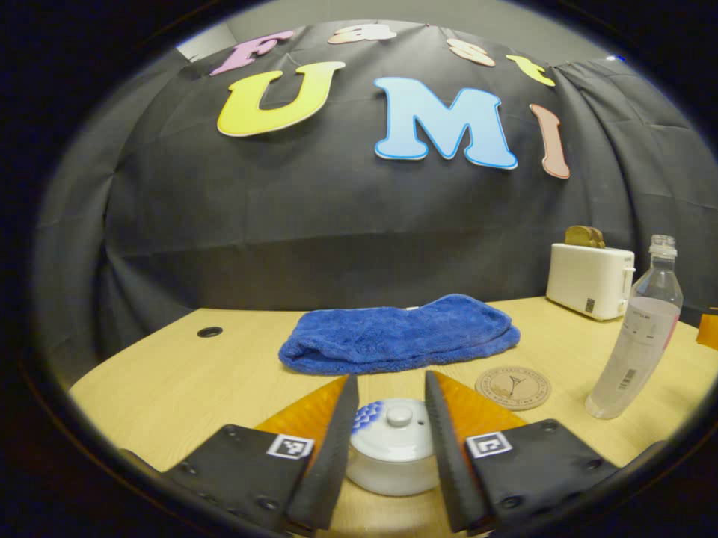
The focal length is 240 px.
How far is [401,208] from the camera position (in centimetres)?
51.6

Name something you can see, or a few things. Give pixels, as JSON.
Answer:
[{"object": "teapot lid", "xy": [392, 422]}]

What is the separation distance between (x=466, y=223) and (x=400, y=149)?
0.258 metres

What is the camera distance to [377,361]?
0.301 meters

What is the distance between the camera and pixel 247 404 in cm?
21.4

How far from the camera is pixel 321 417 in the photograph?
0.288ft

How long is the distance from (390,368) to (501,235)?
462 millimetres

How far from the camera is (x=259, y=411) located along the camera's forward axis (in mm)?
205

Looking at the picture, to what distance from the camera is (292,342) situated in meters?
0.310

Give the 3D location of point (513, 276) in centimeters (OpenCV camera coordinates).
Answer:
(40.6, 2.1, 53.8)

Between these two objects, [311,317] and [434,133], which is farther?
[434,133]

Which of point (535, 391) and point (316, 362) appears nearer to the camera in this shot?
point (535, 391)

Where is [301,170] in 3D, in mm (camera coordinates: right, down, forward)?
(-138, -258, 504)

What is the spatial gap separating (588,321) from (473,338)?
29.4 centimetres

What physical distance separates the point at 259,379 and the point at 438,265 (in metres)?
0.455

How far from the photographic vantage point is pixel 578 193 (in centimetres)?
47.8

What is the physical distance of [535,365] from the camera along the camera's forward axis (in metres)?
0.232

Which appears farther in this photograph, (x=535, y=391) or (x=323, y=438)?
(x=535, y=391)
